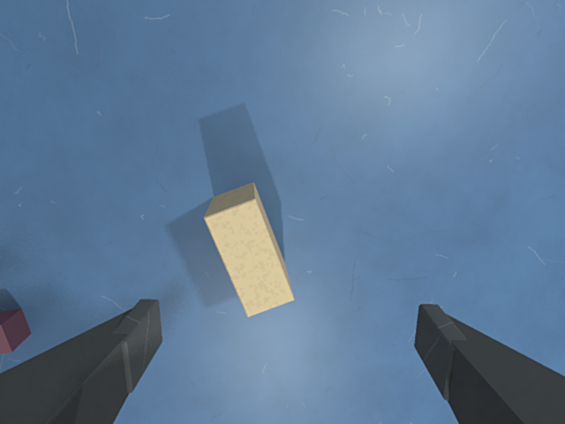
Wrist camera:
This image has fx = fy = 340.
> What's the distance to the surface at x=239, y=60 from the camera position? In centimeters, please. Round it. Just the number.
23
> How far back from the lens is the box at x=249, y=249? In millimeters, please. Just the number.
201
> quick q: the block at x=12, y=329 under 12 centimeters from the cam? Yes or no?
No.
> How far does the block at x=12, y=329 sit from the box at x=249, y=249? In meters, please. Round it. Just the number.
0.19
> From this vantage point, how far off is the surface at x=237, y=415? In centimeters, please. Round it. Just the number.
30
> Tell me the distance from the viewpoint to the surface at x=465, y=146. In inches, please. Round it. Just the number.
10
